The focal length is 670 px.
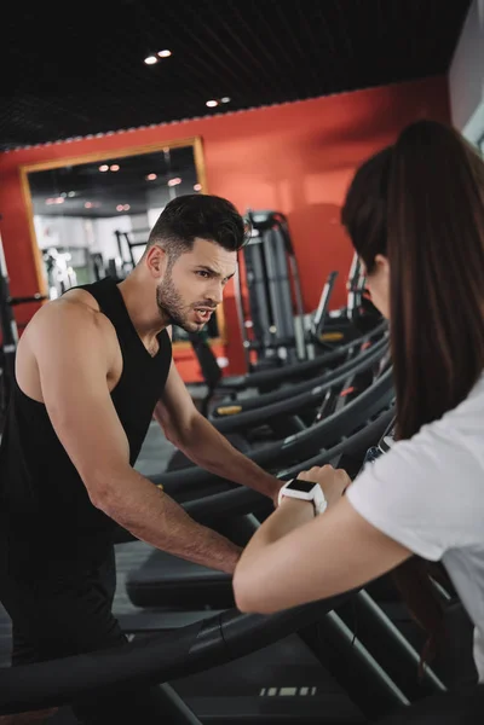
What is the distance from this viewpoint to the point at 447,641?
2154 millimetres

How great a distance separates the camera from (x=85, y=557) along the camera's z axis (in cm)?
162

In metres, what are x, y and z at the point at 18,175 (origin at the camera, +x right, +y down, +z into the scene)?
(-2.93, -2.45, 8.77)

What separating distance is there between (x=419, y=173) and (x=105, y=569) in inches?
51.2

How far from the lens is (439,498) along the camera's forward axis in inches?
28.5

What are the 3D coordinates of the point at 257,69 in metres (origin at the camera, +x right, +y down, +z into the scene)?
(0.14, -2.81, 6.41)

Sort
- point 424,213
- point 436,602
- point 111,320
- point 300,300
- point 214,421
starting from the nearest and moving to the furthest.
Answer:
point 424,213 → point 436,602 → point 111,320 → point 214,421 → point 300,300

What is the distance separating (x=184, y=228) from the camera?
5.12 feet

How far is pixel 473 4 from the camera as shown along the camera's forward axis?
16.8 feet

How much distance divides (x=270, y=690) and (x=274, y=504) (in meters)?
0.86

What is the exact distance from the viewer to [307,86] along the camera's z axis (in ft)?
24.0

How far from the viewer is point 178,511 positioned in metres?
1.31

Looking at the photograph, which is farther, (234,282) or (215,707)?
(234,282)

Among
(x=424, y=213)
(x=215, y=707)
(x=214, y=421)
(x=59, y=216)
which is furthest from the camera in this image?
(x=59, y=216)

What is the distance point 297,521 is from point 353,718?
1.28 m

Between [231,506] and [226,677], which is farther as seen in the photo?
[226,677]

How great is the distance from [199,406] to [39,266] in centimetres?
347

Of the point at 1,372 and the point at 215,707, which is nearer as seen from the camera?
the point at 215,707

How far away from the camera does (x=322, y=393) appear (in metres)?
3.22

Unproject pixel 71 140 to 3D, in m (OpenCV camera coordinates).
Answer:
(-2.17, -2.84, 8.56)

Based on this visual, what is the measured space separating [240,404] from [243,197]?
5.00m

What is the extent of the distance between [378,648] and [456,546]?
1.29m

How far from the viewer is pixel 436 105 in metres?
7.65
